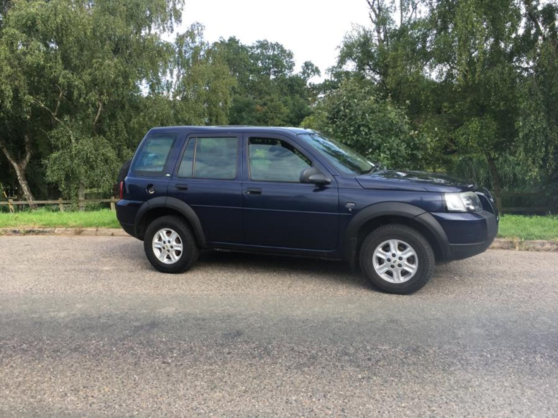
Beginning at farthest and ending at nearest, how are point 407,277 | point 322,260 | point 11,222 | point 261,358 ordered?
point 11,222 → point 322,260 → point 407,277 → point 261,358

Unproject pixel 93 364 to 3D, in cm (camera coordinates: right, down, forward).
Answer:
(-143, 120, 339)

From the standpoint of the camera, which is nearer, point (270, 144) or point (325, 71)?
point (270, 144)

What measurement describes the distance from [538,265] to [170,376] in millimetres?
5249

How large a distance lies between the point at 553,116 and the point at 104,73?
1814 cm

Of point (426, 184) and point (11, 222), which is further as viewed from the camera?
point (11, 222)

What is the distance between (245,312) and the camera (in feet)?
14.6

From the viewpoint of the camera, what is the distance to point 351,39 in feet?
82.9

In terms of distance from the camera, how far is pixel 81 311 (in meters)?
4.55

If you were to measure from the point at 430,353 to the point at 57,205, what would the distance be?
22.1 meters

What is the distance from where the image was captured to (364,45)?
81.5 ft

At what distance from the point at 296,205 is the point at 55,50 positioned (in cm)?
1960

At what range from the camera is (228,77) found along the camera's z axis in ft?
108

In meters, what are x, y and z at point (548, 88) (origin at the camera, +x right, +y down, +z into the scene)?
(8.58, -3.84, 14.02)

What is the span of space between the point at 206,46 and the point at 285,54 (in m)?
49.6

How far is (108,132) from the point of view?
22.5 m

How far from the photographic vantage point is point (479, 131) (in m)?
17.8

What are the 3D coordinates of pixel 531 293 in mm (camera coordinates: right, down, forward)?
(2825, 944, 4926)

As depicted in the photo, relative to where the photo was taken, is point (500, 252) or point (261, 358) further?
point (500, 252)

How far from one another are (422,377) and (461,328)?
1031 millimetres

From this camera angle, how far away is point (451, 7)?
640 inches

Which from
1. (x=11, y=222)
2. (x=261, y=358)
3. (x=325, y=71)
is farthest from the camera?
(x=325, y=71)

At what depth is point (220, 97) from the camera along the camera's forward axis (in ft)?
104
